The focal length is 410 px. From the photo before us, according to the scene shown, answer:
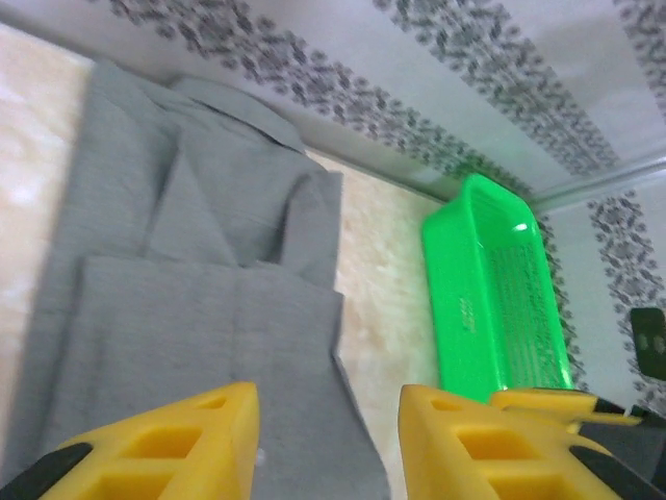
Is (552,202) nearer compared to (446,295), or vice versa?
(446,295)

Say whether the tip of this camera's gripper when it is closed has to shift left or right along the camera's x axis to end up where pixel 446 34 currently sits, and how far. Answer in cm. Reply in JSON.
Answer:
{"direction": "right", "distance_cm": 10.8}

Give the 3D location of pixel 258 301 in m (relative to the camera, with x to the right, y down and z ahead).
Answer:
(-0.056, 0.040, 0.338)

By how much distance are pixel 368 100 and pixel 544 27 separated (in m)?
0.175

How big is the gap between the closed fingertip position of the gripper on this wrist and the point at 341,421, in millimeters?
280

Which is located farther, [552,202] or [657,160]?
[552,202]

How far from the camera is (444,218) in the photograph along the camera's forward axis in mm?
570

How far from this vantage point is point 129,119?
33.1 cm

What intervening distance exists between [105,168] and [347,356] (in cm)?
29.6

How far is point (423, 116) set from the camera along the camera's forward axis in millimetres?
484

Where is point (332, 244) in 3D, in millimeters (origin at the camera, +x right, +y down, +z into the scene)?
(7, -10, 448)

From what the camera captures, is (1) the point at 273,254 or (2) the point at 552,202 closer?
(1) the point at 273,254

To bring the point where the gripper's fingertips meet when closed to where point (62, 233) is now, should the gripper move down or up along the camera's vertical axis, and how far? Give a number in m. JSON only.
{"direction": "up", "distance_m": 0.048}

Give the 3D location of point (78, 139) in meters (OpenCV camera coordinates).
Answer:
(-0.186, -0.086, 0.305)

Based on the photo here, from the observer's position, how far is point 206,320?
1.008 ft

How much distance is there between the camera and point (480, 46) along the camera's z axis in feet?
1.250

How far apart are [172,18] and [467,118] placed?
0.344 m

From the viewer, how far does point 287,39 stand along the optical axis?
0.354 metres

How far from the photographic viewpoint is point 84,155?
302 millimetres

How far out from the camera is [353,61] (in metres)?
0.388

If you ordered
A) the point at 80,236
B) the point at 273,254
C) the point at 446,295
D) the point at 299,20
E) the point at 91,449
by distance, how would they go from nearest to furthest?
the point at 91,449
the point at 80,236
the point at 299,20
the point at 273,254
the point at 446,295

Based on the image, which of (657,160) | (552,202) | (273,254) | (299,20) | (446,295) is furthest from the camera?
(552,202)

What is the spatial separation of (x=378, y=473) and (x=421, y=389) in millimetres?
286

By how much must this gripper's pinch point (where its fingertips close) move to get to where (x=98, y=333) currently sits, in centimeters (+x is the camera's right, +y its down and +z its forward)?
(-15.2, 1.9, 17.6)

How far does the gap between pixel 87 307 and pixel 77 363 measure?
1.46 inches

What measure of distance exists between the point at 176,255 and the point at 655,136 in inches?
25.85

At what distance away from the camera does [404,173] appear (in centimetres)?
62.0
